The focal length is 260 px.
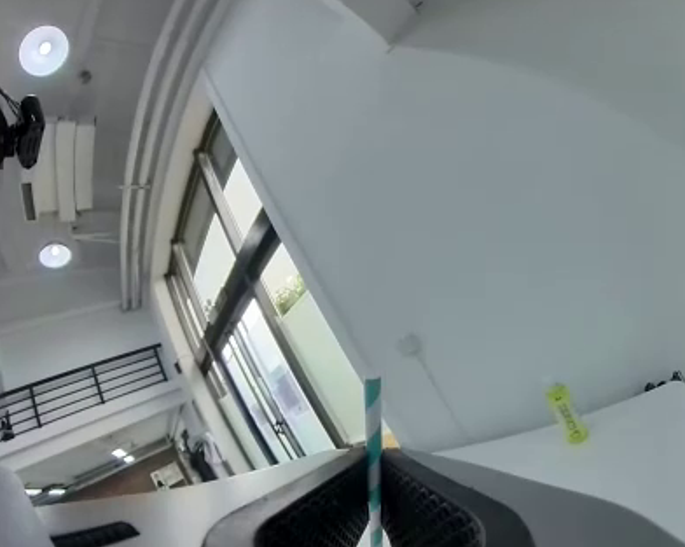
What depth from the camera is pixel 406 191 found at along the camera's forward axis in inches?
42.58

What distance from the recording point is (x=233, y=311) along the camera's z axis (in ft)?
9.366

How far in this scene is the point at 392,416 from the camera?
120.0 cm

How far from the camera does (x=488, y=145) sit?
842 mm

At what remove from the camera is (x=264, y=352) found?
2.579 m

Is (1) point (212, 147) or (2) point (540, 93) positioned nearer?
(2) point (540, 93)

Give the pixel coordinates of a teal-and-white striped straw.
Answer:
(374, 481)

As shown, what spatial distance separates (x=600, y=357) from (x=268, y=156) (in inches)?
80.20

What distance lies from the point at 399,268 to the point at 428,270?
14.1 centimetres

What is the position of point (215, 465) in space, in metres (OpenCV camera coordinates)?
(-1.957, 2.721, 3.085)

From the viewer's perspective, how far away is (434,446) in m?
1.042

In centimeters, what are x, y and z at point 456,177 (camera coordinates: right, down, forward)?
(42.3, -37.7, 93.2)

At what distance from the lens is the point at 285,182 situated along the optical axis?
161.6cm

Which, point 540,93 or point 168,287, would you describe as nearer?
point 540,93

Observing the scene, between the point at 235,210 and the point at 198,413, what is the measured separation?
3.332 meters

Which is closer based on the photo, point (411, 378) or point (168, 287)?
point (411, 378)

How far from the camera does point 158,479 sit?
3.947 metres

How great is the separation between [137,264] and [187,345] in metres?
1.822
